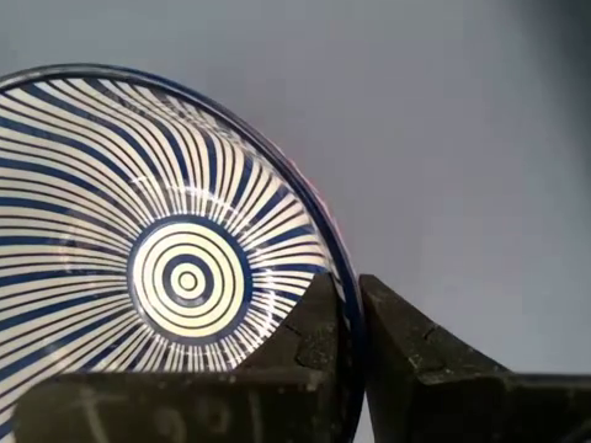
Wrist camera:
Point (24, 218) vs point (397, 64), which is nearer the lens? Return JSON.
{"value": "point (24, 218)"}

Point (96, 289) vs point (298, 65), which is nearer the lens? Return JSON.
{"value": "point (96, 289)"}

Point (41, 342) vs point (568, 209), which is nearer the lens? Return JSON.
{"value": "point (41, 342)"}

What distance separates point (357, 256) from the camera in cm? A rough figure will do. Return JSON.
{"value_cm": 19}

